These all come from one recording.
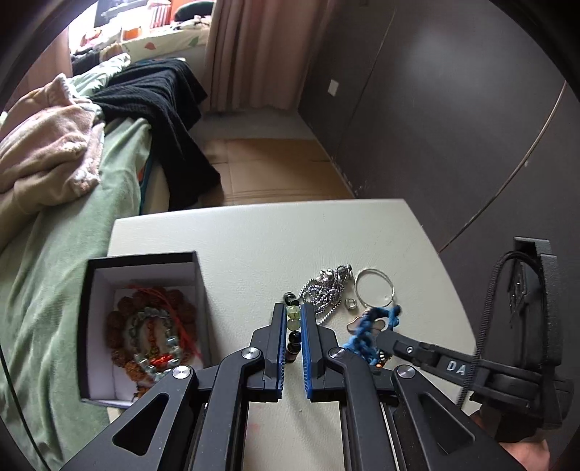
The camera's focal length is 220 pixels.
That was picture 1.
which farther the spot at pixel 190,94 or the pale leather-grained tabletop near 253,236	the spot at pixel 190,94
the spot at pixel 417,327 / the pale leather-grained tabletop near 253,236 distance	21.7 cm
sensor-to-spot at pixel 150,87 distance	42.7 cm
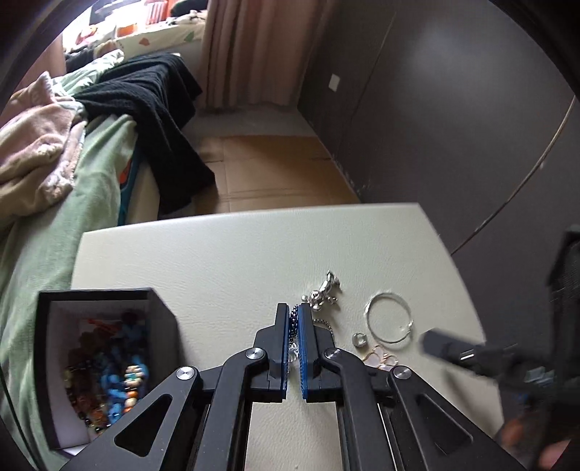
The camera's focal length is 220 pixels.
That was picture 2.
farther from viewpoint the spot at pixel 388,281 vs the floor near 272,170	the floor near 272,170
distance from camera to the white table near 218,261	18.3 cm
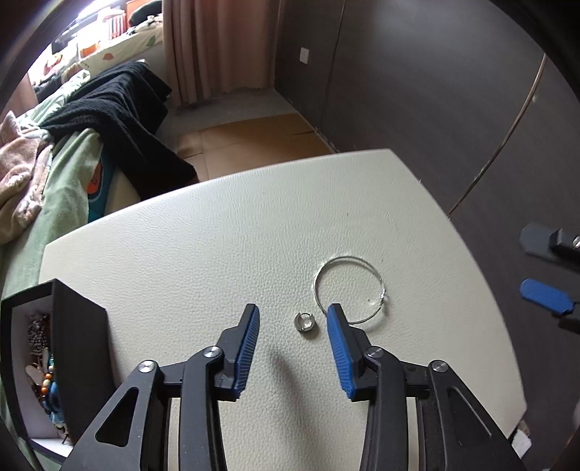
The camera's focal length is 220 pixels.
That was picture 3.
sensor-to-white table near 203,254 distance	15.2 cm
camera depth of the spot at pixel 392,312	14.1 cm
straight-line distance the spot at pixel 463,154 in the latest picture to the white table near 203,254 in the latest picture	57.9 cm
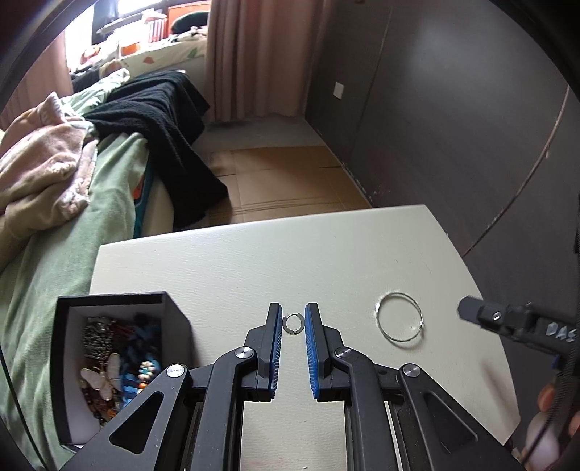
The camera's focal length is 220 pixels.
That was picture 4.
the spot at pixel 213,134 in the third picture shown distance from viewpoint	94.1 cm
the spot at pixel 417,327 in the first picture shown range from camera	22.0 cm
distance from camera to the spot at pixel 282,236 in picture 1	25.0 cm
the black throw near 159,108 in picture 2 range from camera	42.0 cm
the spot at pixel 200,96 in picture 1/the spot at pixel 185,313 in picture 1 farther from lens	the spot at pixel 200,96 in picture 1
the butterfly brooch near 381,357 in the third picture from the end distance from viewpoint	16.4 cm
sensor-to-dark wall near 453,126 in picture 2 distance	43.6 cm
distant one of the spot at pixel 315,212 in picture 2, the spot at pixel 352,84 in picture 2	the spot at pixel 352,84 in picture 2
